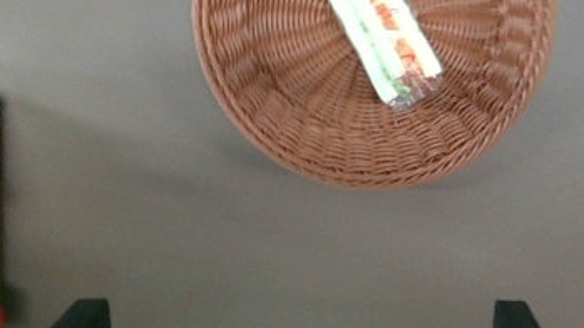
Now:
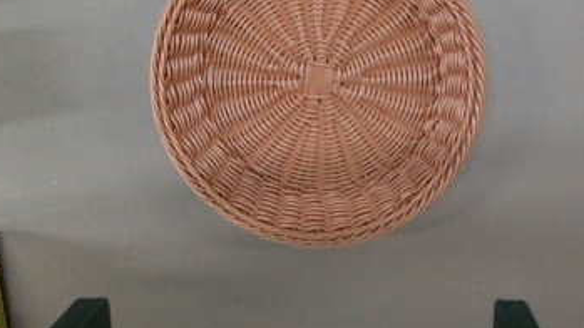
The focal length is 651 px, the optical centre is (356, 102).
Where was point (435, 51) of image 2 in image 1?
[500, 10]
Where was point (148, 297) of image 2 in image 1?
[145, 194]
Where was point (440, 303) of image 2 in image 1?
[438, 264]
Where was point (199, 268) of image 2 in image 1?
[204, 177]
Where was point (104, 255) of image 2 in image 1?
[109, 143]
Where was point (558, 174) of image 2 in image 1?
out of view
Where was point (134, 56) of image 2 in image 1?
out of view
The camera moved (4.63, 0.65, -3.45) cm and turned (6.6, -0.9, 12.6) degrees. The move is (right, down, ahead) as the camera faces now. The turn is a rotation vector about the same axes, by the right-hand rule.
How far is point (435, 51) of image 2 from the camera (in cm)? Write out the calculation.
In image 1: (500, 10)
Lens distortion: small
With the camera's turn undone = (500, 10) rotated by (-6.6, 0.9, -12.6) degrees = (494, 55)
Parallax in x = 494 − 435 = 59 px
Pixels from centre = 494 − 356 = 138 px
Depth = (focal length × move right − pixels from centre × move ahead) / parallax = (651 × 4.63 − 138 × (-3.45)) / 59 = (3014.13 − (-476.1)) / 59 = 3490.23 / 59 = 59.2 cm
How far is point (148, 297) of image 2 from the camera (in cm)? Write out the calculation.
In image 1: (145, 194)
Lens distortion: small
With the camera's turn undone = (145, 194) rotated by (-6.6, 0.9, -12.6) degrees = (185, 315)
Parallax in x = 185 − 148 = 37 px
Pixels from centre = 185 − 356 = -171 px
Depth = (focal length × move right − pixels from centre × move ahead) / parallax = (651 × 4.63 − (-171) × (-3.45)) / 37 = (3014.13 − 589.95) / 37 = 2424.18 / 37 = 65.5 cm
